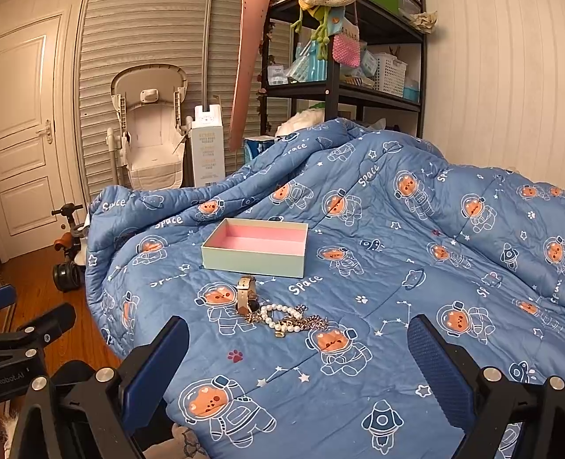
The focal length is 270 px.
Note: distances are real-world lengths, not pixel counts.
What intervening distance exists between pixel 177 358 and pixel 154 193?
0.632m

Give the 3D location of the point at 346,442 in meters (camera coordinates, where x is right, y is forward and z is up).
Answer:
(0.064, 0.213, -0.222)

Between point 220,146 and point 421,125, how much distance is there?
3.874ft

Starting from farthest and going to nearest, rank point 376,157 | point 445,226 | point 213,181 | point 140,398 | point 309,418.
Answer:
1. point 213,181
2. point 376,157
3. point 445,226
4. point 309,418
5. point 140,398

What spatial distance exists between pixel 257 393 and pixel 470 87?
160.8 cm

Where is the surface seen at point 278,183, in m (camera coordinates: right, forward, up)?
(-0.012, 0.780, 0.134)

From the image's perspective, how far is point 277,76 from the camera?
1.151 m

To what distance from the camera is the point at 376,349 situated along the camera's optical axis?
343 millimetres

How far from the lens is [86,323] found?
1.051 metres

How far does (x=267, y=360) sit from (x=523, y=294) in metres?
0.567

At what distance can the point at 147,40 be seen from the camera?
1.259 meters

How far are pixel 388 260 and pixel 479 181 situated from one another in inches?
13.98

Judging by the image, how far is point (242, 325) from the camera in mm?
384

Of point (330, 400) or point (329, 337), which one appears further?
point (329, 337)

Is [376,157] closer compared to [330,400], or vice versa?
[330,400]

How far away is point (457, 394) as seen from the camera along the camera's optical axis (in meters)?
0.060

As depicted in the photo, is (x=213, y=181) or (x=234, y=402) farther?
(x=213, y=181)

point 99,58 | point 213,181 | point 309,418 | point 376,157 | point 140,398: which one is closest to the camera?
point 140,398

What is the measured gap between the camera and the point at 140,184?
4.484 ft

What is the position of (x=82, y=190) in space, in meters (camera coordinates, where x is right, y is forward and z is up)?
(-1.285, 1.383, 0.261)

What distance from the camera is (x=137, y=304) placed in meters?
0.411

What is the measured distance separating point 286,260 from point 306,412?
28.1cm

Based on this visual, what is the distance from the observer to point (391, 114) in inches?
59.64
